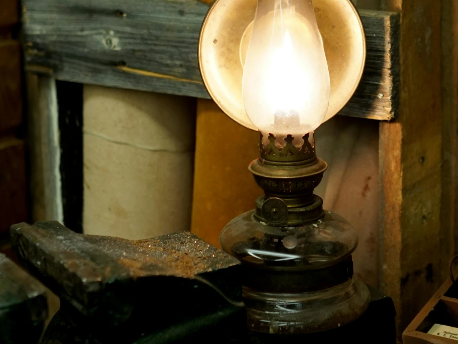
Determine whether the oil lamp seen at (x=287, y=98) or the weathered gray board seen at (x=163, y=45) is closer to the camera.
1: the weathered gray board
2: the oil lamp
2
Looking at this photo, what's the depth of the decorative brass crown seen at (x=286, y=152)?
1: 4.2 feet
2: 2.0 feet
1
